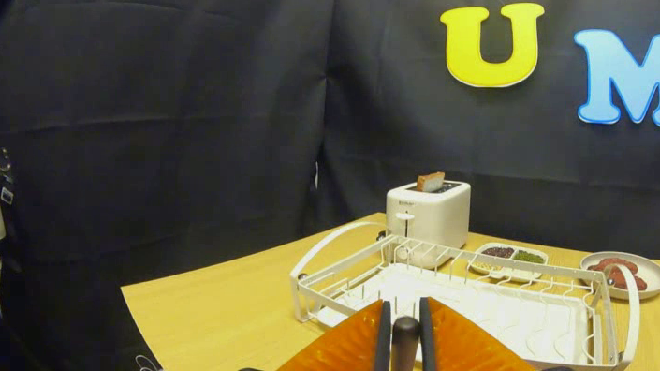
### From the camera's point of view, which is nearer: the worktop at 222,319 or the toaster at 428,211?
the worktop

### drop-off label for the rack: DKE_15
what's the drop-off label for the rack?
the drop-off label for the rack is DKE_15.

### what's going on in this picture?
a white wire dish rack sits on a wooden table with a toaster and some dishes of food behind it, in front of a black curtain with big colourful letters.

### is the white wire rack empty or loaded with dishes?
empty

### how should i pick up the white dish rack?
hold it by the curved handles at both ends and lift it level.

